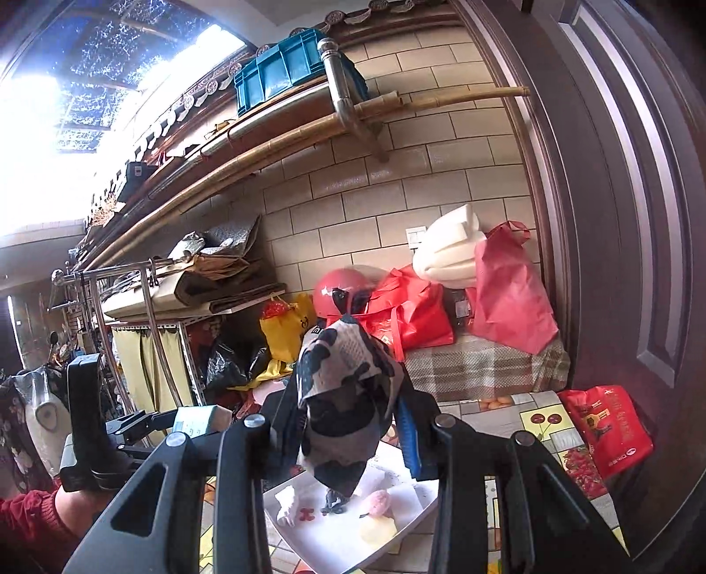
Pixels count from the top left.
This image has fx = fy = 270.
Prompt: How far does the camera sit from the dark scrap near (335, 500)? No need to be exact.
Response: 42 cm

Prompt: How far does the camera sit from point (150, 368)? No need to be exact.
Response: 122 cm

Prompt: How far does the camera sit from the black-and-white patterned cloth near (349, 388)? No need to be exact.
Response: 9 cm

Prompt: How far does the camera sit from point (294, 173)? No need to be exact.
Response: 119 cm

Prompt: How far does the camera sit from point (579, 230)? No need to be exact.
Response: 54 cm

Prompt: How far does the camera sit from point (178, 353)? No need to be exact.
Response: 106 cm

